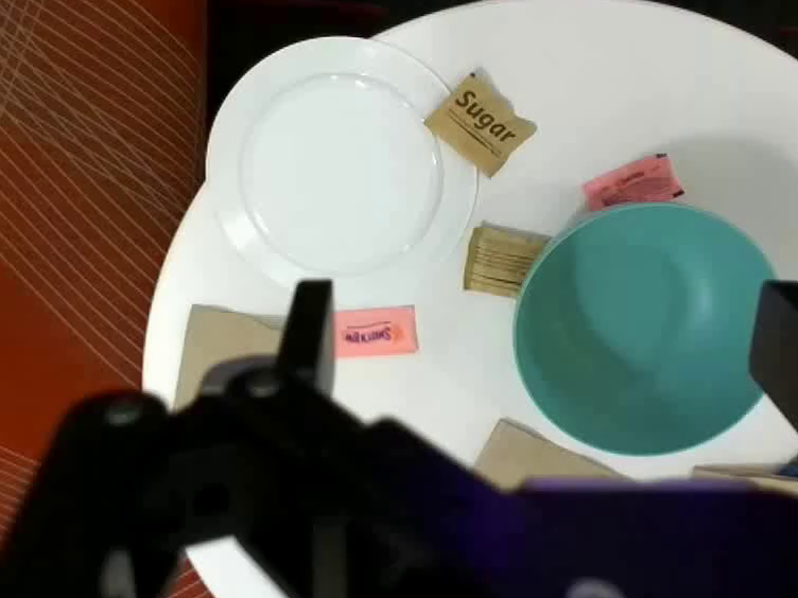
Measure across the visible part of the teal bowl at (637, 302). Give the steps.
Actual size ≈ 16.7 cm
Edges: (629, 454), (652, 204)
Apparent size = sqrt((652 - 629)^2 + (454 - 204)^2) = 251 px
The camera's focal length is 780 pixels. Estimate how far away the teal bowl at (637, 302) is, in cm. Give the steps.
Distance = focal length * actual size / apparent size = 780 * 16.7 / 251 = 51.9 cm
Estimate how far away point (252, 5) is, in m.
1.261
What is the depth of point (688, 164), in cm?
53.6
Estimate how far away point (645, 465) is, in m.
0.582
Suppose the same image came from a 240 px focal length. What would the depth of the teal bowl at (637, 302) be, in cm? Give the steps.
Distance = focal length * actual size / apparent size = 240 * 16.7 / 251 = 16.0 cm
